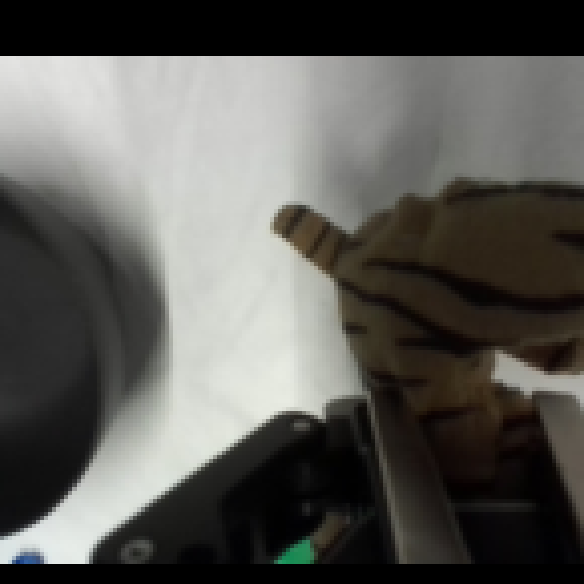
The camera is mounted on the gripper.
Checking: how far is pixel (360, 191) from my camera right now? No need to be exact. Its depth is about 8 in.
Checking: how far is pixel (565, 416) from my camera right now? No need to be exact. Its depth is about 4 in.
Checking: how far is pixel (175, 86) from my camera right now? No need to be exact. Its depth is about 9 in.
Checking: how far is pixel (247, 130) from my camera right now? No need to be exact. Its depth is about 9 in.
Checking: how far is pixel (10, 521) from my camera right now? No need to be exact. Its depth is about 8 in.
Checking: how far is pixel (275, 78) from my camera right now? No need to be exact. Its depth is about 8 in.
